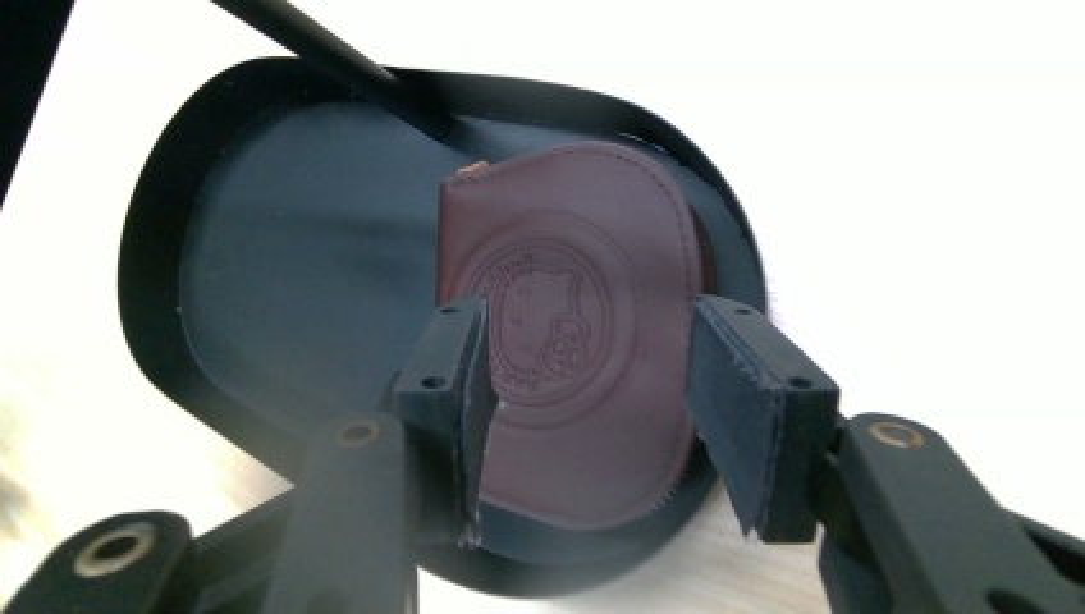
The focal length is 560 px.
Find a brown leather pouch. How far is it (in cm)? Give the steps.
Position in the image: (566, 241)
Endpoints: (570, 147), (570, 528)
Size in the image = 528 - 147 = 381 px
Real size ~ 10.7 cm
Depth = focal length * real size / size in the image = 560 * 10.7 / 381 = 15.7 cm
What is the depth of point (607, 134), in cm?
18.8
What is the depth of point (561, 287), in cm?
15.9
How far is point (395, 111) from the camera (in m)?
0.202
